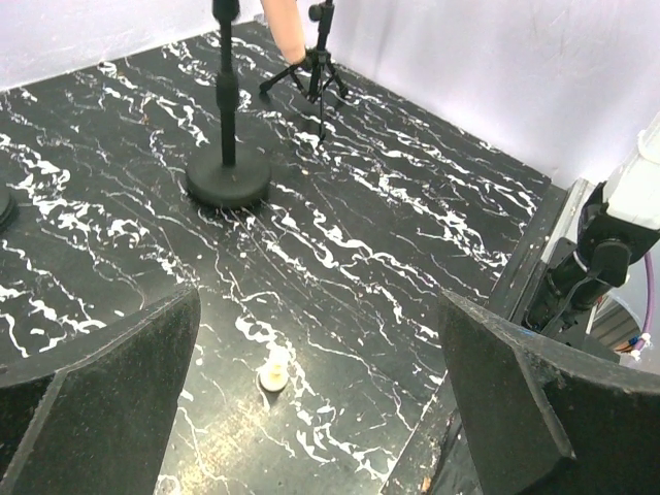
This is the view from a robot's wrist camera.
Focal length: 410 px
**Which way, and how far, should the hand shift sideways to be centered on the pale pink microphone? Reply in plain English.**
The left/right displacement of the pale pink microphone relative to the tool tip is 3.9 cm left.

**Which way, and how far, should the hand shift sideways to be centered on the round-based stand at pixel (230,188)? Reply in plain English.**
The left/right displacement of the round-based stand at pixel (230,188) relative to the tool tip is 11.3 cm left.

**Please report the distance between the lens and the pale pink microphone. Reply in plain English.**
From where the picture was taken, the pale pink microphone is about 40.2 cm away.

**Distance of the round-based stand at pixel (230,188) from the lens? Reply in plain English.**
The distance between the lens and the round-based stand at pixel (230,188) is 50.0 cm.

